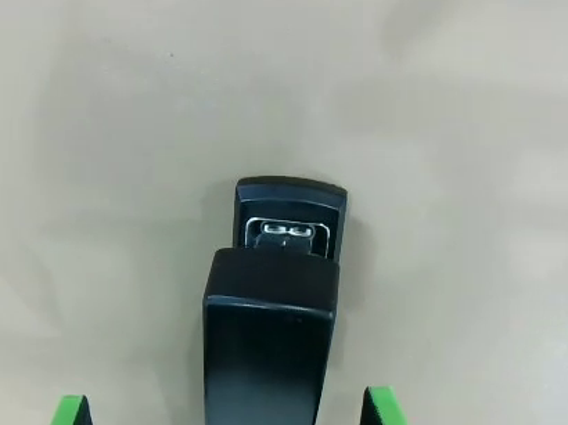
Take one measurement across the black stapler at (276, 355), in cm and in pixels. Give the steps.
Actual size ≈ 2.6 cm
Edges: (204, 345), (326, 362)
Apparent size = √((326 − 204)² + (362 − 345)²) = 123 px
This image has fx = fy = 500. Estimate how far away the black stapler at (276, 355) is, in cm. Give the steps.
Distance = focal length × actual size ÷ apparent size = 500 × 2.6 ÷ 123 = 10.6 cm
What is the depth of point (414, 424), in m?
0.170
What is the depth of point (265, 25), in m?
0.130
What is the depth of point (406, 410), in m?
0.168
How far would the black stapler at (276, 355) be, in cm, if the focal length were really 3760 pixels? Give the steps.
Distance = focal length × actual size ÷ apparent size = 3760 × 2.6 ÷ 123 = 79.5 cm
